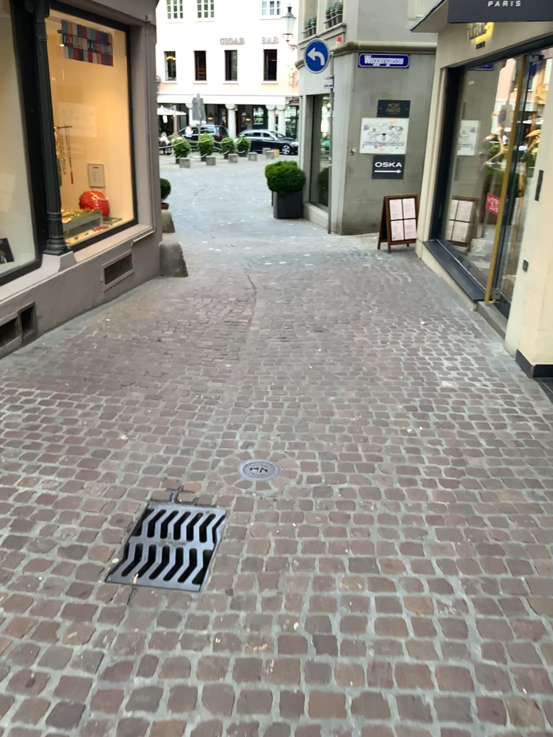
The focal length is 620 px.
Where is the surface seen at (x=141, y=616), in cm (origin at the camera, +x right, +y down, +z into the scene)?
(-46, 87, 211)

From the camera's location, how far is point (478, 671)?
1.87 metres

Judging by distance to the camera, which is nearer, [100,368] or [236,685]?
[236,685]

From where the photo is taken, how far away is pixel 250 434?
346 cm

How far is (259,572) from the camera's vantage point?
2330 millimetres

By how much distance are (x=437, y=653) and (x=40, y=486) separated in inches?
73.2

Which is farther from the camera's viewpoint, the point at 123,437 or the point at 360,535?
the point at 123,437

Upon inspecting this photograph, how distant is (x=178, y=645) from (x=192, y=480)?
1062 mm

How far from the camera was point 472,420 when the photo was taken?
365 centimetres

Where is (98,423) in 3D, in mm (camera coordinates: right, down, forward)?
(-1007, 356, 3508)

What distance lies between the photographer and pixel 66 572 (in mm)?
2303

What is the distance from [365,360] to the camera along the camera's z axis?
4.68m

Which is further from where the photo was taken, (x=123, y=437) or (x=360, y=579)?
(x=123, y=437)

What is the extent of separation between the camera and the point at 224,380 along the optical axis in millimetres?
4254

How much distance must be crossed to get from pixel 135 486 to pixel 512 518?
170 cm

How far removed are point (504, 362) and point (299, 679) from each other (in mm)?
3371

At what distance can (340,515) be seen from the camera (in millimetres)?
2689

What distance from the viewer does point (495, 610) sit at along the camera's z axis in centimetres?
212

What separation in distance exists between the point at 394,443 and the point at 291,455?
0.58m

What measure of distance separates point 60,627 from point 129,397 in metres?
1.98

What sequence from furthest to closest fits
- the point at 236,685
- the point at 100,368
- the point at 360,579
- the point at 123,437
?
the point at 100,368 → the point at 123,437 → the point at 360,579 → the point at 236,685

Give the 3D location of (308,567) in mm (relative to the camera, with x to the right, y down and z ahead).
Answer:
(125, 788, 2354)

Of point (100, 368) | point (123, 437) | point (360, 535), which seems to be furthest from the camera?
point (100, 368)
